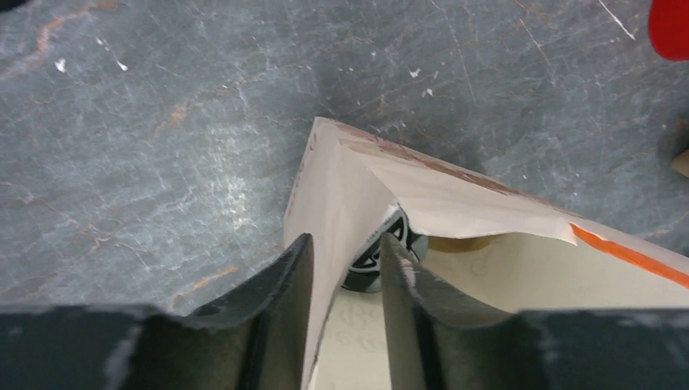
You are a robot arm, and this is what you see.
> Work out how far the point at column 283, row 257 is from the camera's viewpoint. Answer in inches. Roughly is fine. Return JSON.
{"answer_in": 4}
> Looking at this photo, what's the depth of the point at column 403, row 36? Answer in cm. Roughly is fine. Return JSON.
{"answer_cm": 34}
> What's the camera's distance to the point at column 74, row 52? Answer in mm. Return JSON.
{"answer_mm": 295}
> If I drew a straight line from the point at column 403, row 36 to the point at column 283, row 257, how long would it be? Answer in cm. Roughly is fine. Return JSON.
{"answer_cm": 30}
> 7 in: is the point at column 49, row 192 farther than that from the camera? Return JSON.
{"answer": true}
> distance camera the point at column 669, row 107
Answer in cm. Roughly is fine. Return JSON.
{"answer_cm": 42}
